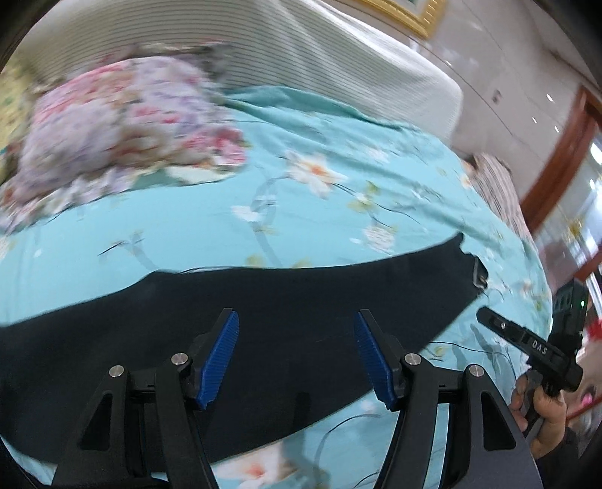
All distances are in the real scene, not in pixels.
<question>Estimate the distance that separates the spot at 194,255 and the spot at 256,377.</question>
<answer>5.5 inches.</answer>
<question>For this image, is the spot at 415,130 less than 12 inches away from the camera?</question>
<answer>No.</answer>
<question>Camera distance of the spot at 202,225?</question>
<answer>10.1 inches.</answer>
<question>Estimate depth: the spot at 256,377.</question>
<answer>6.7 inches.</answer>
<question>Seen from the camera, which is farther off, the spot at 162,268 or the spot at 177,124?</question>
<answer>The spot at 177,124.</answer>
